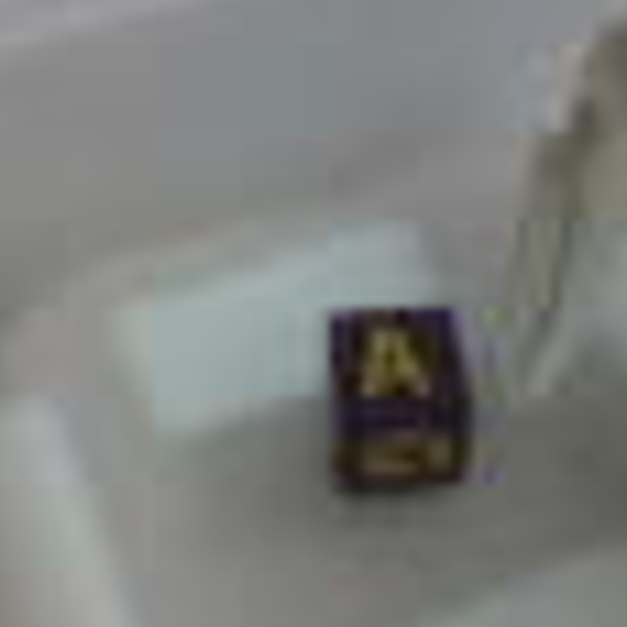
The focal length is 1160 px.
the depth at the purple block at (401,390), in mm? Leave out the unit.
287
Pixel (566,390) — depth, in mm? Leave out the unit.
329
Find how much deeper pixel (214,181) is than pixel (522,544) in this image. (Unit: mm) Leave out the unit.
61
